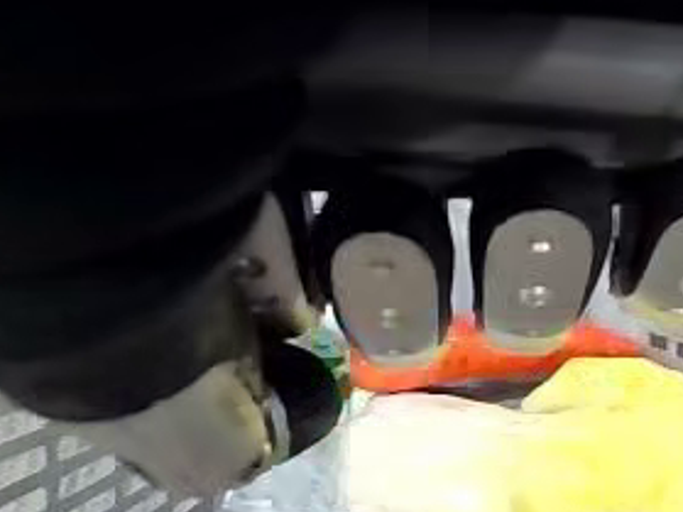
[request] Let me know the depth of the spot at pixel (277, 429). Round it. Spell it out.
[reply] Ten centimetres.
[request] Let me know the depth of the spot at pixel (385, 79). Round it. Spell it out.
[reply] Seven centimetres.
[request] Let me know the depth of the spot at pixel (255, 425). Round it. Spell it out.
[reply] Ten centimetres.
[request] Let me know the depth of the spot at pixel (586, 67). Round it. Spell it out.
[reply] Seven centimetres.
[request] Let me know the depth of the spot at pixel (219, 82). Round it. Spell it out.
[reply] Six centimetres.
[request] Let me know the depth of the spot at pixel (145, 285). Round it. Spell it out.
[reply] Seven centimetres.
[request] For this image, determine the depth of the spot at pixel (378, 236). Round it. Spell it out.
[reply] Nine centimetres.
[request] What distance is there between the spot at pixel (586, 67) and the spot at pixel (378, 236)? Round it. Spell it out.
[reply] Three centimetres.
